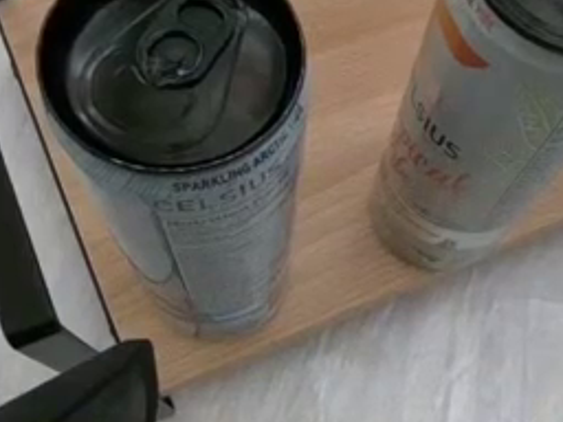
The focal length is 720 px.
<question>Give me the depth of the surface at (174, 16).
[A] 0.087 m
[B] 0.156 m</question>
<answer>[B] 0.156 m</answer>
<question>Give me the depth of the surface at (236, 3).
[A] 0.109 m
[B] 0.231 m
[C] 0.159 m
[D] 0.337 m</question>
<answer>[C] 0.159 m</answer>
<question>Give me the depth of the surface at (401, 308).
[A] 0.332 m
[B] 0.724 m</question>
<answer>[A] 0.332 m</answer>
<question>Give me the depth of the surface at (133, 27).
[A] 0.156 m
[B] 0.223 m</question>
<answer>[A] 0.156 m</answer>
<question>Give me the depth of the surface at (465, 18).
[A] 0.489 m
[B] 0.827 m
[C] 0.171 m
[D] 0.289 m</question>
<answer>[C] 0.171 m</answer>
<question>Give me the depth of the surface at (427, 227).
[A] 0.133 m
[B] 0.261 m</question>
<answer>[B] 0.261 m</answer>
